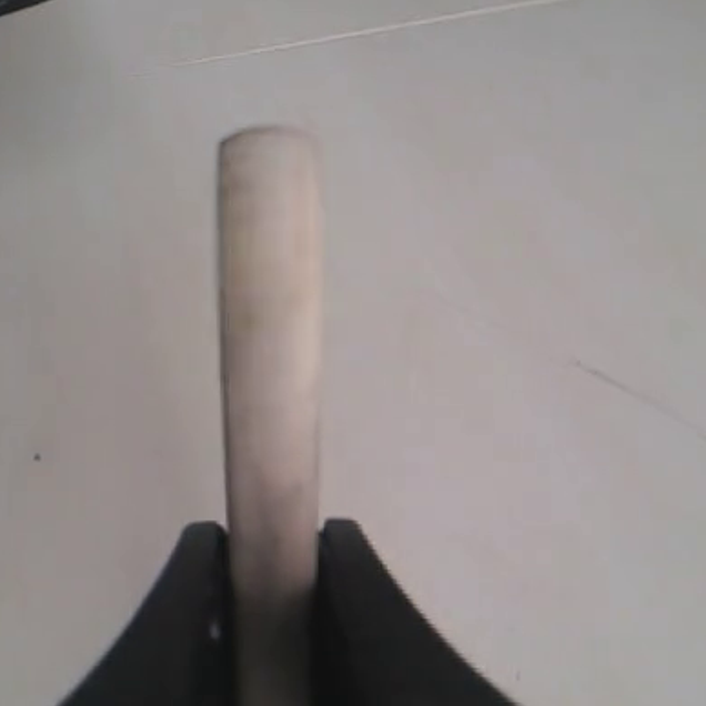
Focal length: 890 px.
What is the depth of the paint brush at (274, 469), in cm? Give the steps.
Actual span ≈ 1.0 cm
Endpoints: (226, 469), (319, 469)
Span in pixels = 319 - 226 = 93 px
Depth = focal length * actual span / span in pixels = 890 * 1.0 / 93 = 9.6 cm
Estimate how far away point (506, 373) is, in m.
0.405
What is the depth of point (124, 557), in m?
0.350
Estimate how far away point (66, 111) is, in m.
0.606
